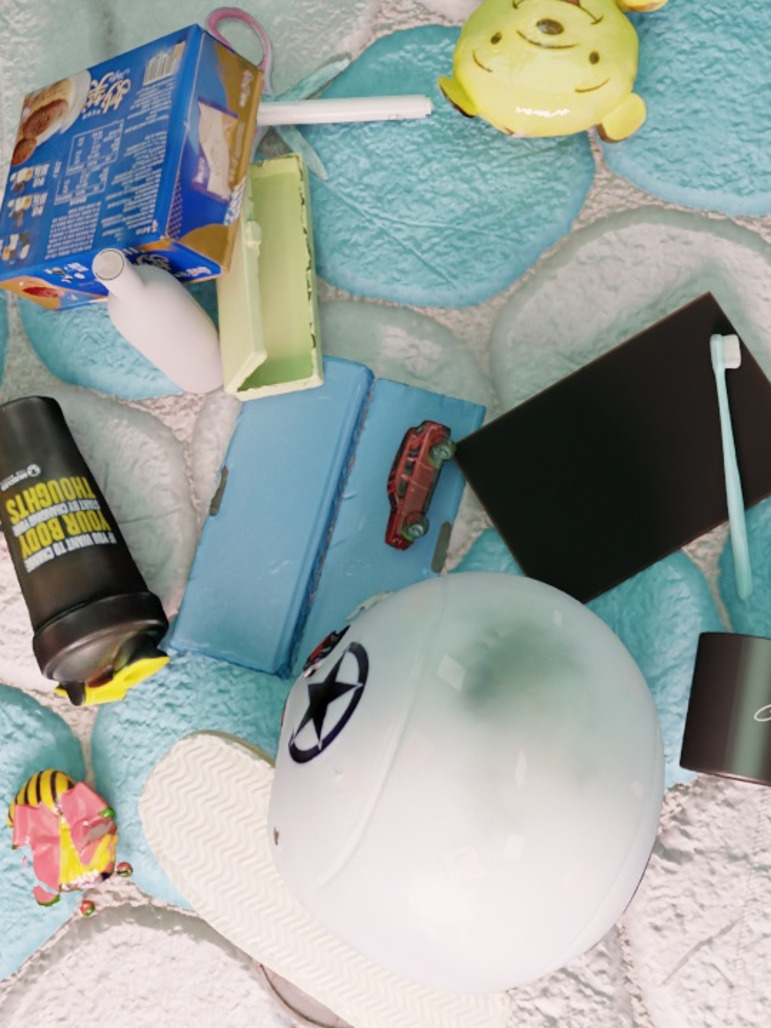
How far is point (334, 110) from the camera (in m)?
0.974
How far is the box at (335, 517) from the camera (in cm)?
92.3
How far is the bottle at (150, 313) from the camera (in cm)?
89.1
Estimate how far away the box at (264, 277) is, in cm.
93.7
